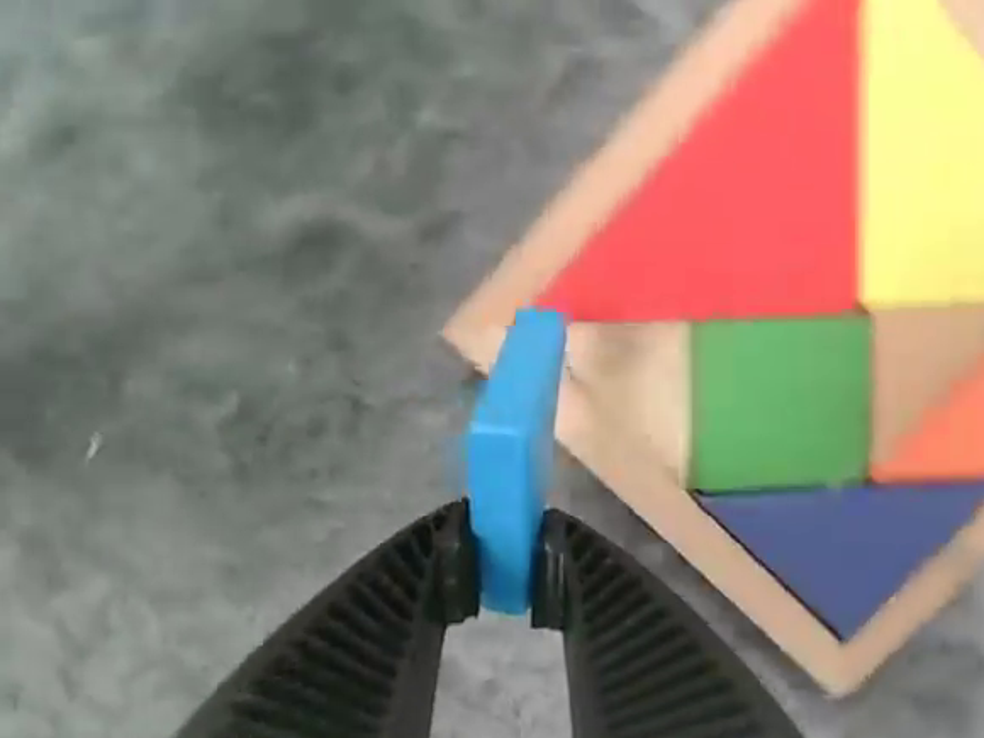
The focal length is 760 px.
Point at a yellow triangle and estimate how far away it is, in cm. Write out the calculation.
Pixel: (974, 202)
Edges: (973, 50), (973, 302)
Span in the image = 302 − 50 = 252 px
Actual span ≈ 5.0 cm
Depth = focal length × actual span / span in the image = 760 × 5.0 / 252 = 15.1 cm
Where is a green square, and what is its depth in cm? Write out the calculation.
Pixel: (782, 385)
Edges: (693, 403), (869, 403)
Span in the image = 869 − 693 = 176 px
Actual span ≈ 3.7 cm
Depth = focal length × actual span / span in the image = 760 × 3.7 / 176 = 16.0 cm
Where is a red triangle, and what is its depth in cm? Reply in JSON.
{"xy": [737, 228], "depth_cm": 15.6}
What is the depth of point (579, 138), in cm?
15.6
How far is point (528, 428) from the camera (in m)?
0.11
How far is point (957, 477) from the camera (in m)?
0.17
